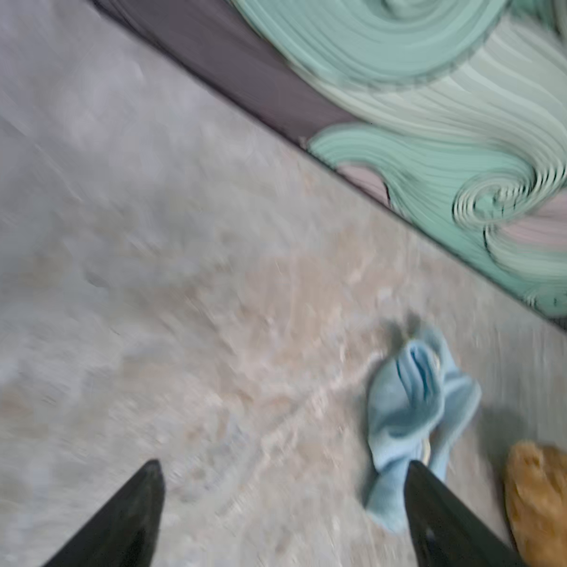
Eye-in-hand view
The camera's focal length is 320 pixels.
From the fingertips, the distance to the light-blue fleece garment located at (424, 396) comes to 271 mm.
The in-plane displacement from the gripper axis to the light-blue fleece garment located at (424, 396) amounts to 144 mm to the right and 144 mm down.
